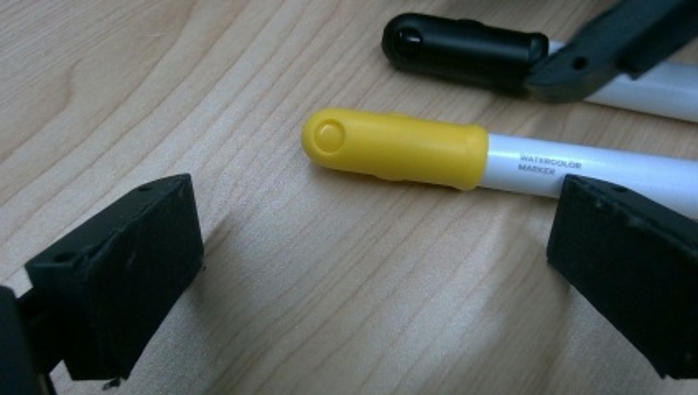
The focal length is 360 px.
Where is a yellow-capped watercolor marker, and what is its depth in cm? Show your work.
Pixel: (399, 147)
Opposite edges: (498, 187), (505, 135)
Size in the image = sqrt((505 - 498)**2 + (187 - 135)**2) = 52 px
True size ~ 1.4 cm
Distance from the camera = focal length * true size / size in the image = 360 * 1.4 / 52 = 9.7 cm
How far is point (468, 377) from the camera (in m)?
0.083
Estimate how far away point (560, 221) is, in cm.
8.0
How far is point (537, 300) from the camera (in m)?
0.090
